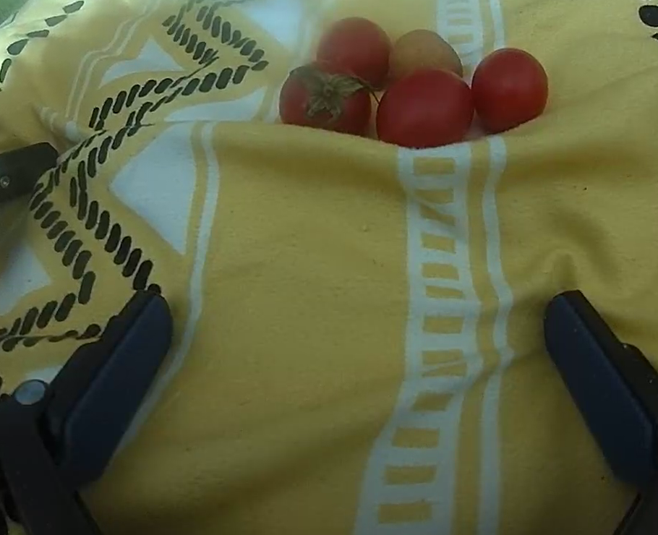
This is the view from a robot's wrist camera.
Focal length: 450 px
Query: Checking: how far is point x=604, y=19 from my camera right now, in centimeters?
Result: The camera is separated from point x=604, y=19 by 12.7 cm.
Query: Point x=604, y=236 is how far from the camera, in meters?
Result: Point x=604, y=236 sits 0.100 m from the camera.
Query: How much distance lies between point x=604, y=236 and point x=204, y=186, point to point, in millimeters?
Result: The actual distance between point x=604, y=236 and point x=204, y=186 is close to 112 mm.
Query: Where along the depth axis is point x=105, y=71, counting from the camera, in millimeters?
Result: Seen from the camera, point x=105, y=71 lies at a depth of 172 mm.
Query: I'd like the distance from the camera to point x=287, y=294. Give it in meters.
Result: In camera coordinates, point x=287, y=294 has a depth of 0.104 m.
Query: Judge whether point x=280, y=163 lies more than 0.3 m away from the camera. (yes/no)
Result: No
